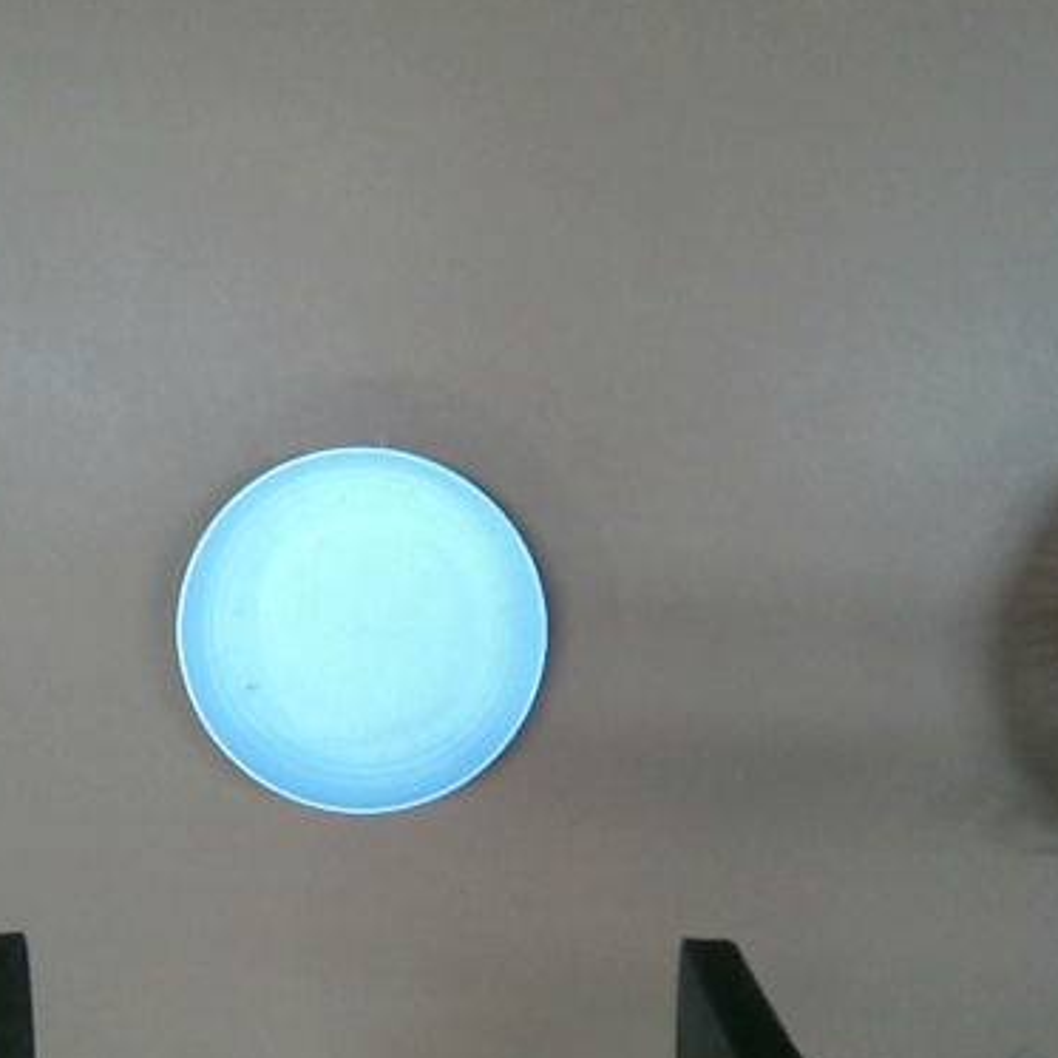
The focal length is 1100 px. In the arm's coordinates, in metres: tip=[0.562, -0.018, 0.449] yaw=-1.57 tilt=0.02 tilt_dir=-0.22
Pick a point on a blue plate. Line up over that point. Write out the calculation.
Blue plate: pixel (361, 633)
Going straight down, the gripper lands at: (402, 646)
Error right in the image: about -0.022 m
Error up in the image: about 0.007 m
Image right, in the arm's axes = (cos(yaw), sin(yaw)) = (cos(-1.57), sin(-1.57)) = (0.001, -1.000)
Image up, in the arm's axes = (-sin(yaw), cos(yaw)) = (1.000, 0.001)
Move = error right * image right + error up * image up = -0.022 * (0.001, -1.000) + 0.007 * (1.000, 0.001) = (0.007, 0.022) m
New position = tip + move = (0.562, -0.018) + (0.007, 0.022) = (0.569, 0.004) m
Length of the move = sqrt(0.007^2 + 0.022^2) = 0.023 m
Lined up already (within 0.02 m)? 0.023 >= 0.02, so no
